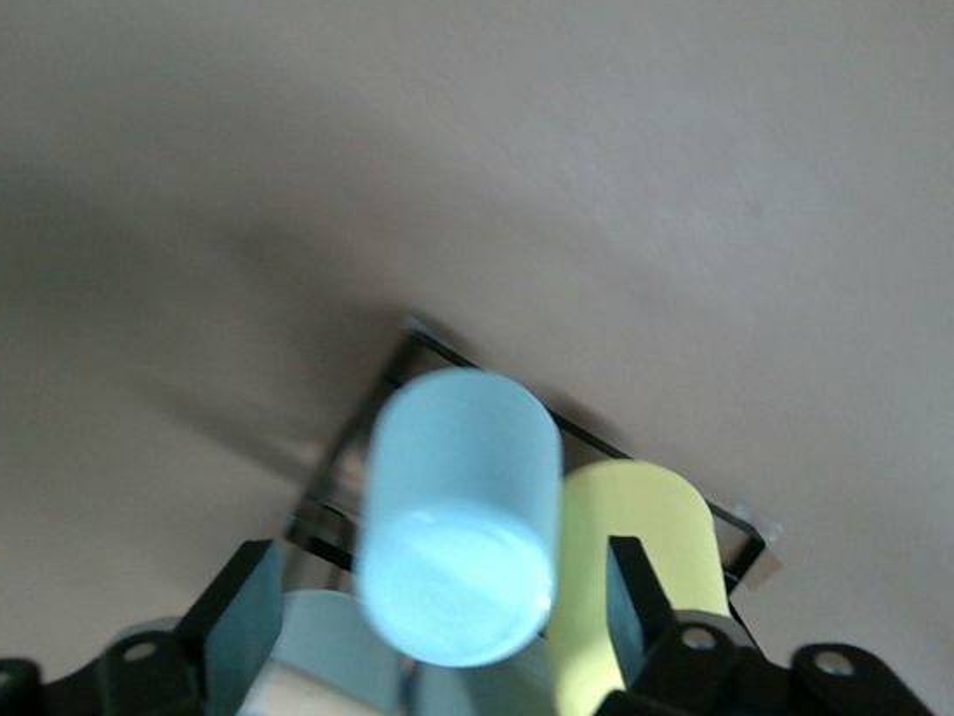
Prompt: How long would the light blue cup at 456,518 be if I held it up to a ruler (inches)?
Response: 3.9

Prompt: For this image, determine the depth of the light blue cup at 456,518. In inches, please.
Response: 7.6

Prompt: How wide is the light blue cup at 456,518 from the gripper's point of view (inches)?
Response: 2.4

